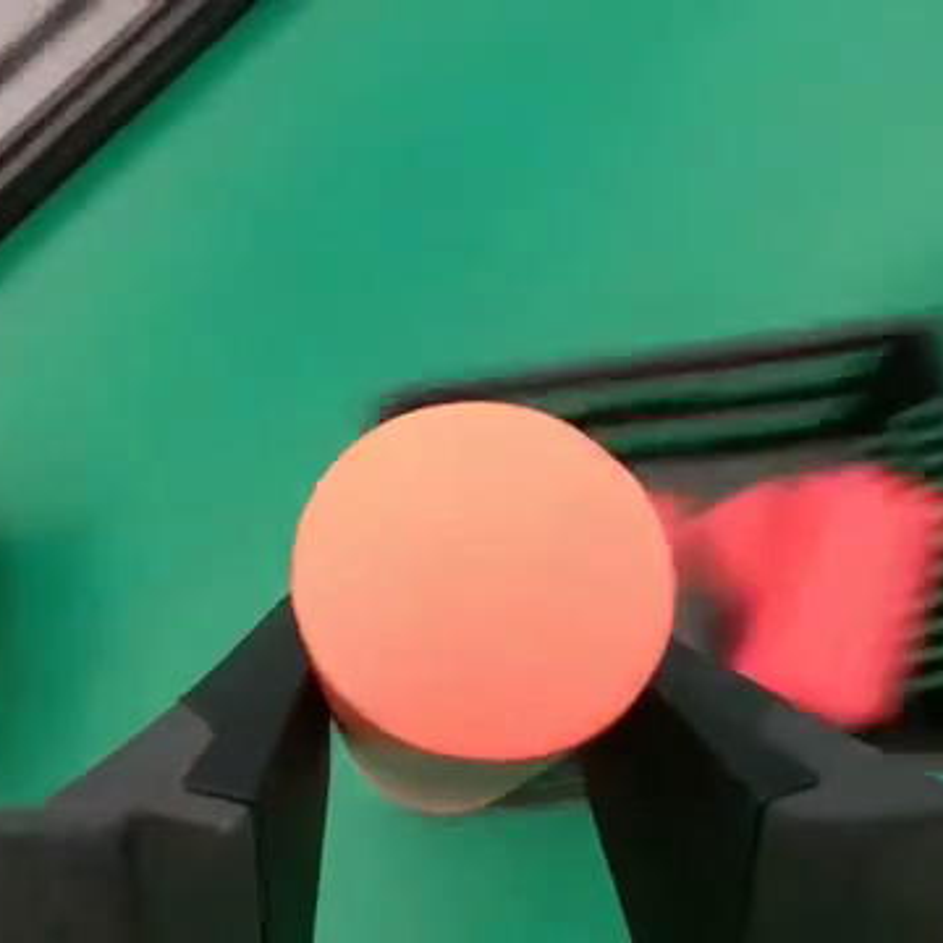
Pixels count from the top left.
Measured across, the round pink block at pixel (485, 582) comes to 0.032 m.
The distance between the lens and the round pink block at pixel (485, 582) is 0.070 m.
